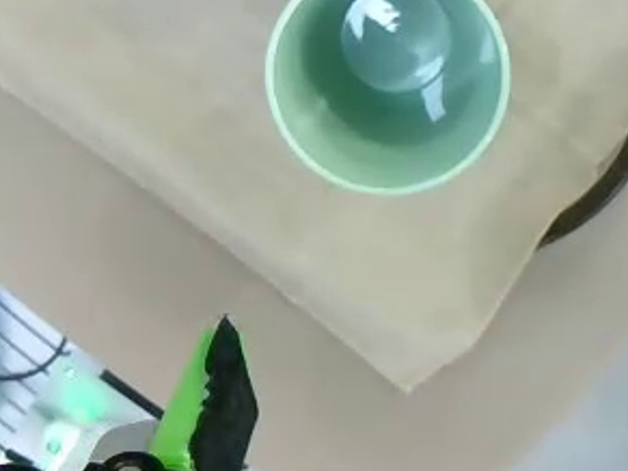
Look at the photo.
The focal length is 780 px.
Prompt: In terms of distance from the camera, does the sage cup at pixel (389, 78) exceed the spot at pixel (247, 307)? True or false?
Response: false

